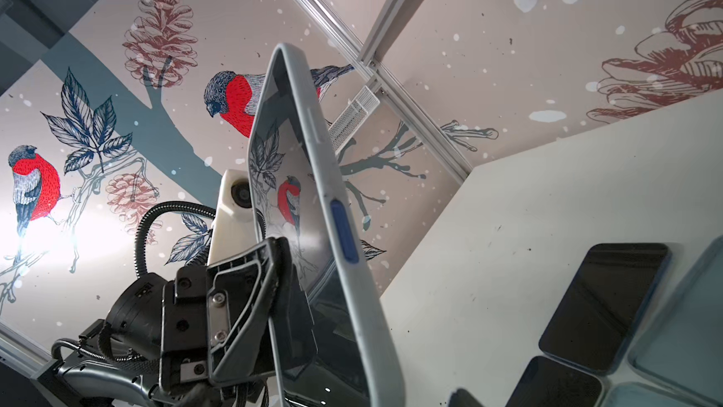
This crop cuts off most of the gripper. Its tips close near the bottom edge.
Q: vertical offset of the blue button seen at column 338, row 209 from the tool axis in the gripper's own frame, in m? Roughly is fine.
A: Up: 0.06 m.
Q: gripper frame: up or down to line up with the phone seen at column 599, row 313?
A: Down.
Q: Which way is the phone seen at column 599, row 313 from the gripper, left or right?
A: Right.
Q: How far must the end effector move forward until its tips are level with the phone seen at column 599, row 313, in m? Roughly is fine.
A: About 0.17 m.
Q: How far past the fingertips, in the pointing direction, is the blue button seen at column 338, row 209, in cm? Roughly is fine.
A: About 2 cm.
